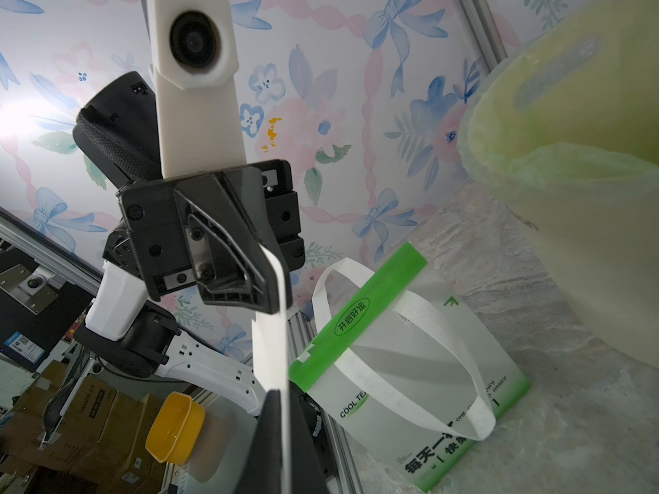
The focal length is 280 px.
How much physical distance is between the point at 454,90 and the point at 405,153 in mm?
166

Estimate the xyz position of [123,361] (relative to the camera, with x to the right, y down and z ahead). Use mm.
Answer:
(-306, 159, 370)

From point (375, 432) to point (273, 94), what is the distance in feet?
1.93

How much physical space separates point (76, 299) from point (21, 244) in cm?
17.2

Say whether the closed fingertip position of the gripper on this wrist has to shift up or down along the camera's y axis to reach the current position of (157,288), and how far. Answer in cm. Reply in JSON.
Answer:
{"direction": "up", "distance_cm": 2.8}

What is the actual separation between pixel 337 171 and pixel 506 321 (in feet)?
1.44

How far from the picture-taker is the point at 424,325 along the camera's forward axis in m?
0.28

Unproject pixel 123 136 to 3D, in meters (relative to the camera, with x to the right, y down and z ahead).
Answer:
(-0.141, -0.070, 0.170)

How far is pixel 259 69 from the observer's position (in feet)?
1.81

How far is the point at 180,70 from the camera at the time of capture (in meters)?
0.11

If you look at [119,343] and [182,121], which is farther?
[119,343]

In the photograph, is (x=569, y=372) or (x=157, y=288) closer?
(x=157, y=288)

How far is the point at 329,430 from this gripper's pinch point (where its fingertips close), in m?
0.52

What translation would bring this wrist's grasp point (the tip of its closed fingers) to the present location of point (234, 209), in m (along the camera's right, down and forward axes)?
(-0.027, -0.065, 0.018)

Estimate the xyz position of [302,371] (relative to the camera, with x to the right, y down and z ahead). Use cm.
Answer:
(-3.4, 13.4, 31.8)

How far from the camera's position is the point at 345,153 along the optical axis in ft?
2.23

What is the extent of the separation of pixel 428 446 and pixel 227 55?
1.454ft

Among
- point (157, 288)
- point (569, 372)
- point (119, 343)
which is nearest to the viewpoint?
point (157, 288)

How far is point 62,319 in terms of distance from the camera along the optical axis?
0.59 m

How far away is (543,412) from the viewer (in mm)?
396

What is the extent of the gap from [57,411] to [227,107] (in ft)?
2.62

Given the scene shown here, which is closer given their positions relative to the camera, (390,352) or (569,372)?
(390,352)

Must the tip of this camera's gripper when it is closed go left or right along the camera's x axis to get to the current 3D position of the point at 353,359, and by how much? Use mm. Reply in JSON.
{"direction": "right", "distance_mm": 37}

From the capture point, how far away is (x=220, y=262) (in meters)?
0.14

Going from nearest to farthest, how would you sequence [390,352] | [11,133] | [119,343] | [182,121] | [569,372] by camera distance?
[182,121]
[390,352]
[119,343]
[569,372]
[11,133]

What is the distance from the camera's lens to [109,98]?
0.16 metres

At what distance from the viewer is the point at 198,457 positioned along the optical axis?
2.348 feet
